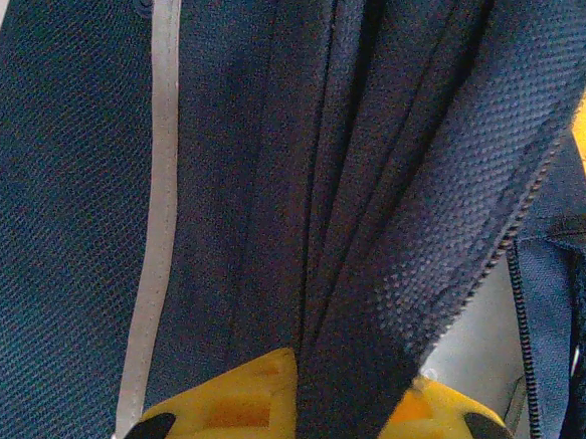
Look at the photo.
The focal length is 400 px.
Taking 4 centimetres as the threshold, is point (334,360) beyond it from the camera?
Yes.
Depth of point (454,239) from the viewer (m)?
It's roughly 0.062 metres from the lens.
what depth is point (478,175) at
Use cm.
Around 6.2 centimetres.
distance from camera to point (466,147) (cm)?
Close to 6.2 centimetres.
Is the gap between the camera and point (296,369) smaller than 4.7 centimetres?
No.
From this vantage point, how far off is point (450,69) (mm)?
It's about 68 millimetres away.
